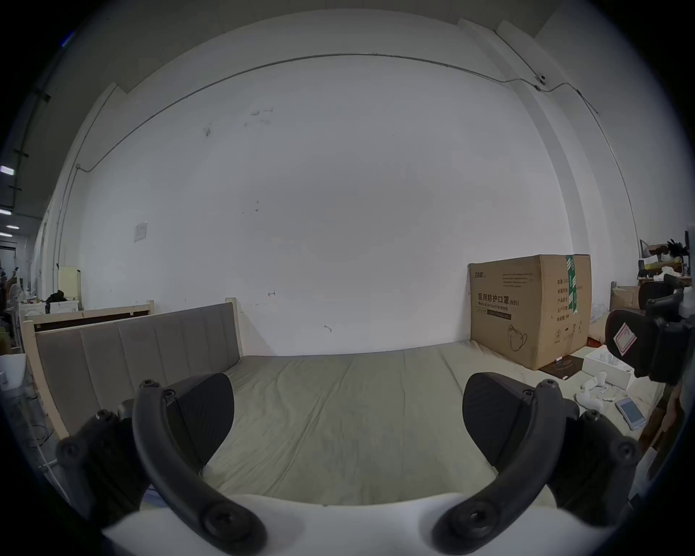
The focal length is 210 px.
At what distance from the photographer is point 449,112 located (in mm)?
1187

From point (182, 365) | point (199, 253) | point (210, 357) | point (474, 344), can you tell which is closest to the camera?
point (182, 365)

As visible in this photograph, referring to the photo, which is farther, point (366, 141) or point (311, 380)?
point (366, 141)

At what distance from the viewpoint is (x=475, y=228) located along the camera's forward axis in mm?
1199

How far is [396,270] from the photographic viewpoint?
1.21 metres

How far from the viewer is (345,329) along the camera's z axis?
120.6 centimetres

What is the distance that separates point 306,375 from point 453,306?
96.8 cm

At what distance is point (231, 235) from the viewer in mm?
1218

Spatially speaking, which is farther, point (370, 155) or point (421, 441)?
point (370, 155)

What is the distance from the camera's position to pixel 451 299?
1203mm

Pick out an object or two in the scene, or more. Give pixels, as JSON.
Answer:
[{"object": "phone", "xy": [630, 411]}]

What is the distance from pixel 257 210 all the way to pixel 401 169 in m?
0.98

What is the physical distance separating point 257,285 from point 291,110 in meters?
1.37

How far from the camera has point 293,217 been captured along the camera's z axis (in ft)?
3.99

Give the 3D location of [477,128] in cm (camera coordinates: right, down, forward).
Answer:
(108.4, -125.4, 117.9)

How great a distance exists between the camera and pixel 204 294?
1.22 meters

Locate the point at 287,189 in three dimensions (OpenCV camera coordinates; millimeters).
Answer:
(-391, -577, 1217)

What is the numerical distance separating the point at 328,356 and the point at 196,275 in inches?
42.57
